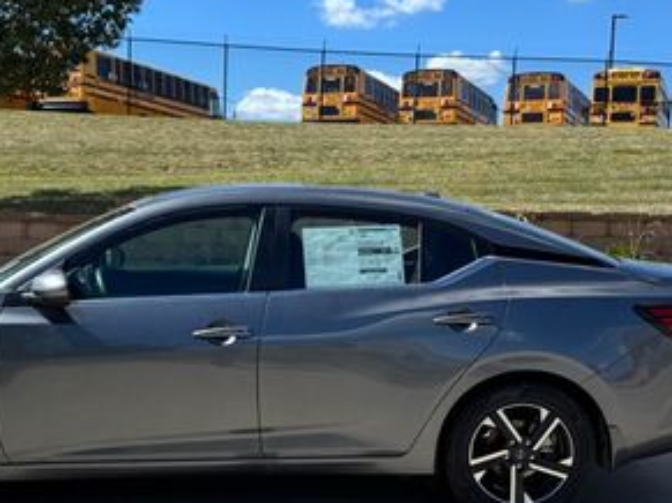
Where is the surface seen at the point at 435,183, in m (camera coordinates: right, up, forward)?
(1.72, 1.17, 20.32)

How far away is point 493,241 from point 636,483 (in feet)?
5.78

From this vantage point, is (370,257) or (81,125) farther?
(81,125)

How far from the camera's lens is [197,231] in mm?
5183

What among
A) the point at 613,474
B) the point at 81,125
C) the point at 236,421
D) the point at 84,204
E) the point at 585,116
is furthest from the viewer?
the point at 585,116

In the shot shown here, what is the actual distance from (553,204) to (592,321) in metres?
13.5

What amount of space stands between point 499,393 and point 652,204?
46.6 feet

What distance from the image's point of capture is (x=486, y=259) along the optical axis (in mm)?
5315

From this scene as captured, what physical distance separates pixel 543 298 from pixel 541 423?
564 mm

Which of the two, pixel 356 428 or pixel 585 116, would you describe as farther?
pixel 585 116

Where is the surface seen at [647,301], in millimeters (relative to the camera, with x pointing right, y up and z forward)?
(1421, -234, 5341)

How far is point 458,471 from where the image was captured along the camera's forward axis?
5.17 meters

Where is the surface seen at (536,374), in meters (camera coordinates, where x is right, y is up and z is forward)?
(0.91, -0.56, 5.23)

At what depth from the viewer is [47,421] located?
15.9 ft

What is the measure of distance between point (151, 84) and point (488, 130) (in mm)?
17344

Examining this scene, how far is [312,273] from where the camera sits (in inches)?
203

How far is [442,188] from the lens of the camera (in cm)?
1968

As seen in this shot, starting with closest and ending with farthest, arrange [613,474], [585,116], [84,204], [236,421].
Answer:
[236,421] → [613,474] → [84,204] → [585,116]

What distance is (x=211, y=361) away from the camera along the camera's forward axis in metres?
4.91

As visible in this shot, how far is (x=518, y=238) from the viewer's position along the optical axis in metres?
5.38

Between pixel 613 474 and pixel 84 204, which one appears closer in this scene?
pixel 613 474

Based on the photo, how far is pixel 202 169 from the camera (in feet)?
70.7

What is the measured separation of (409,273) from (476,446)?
2.77 feet
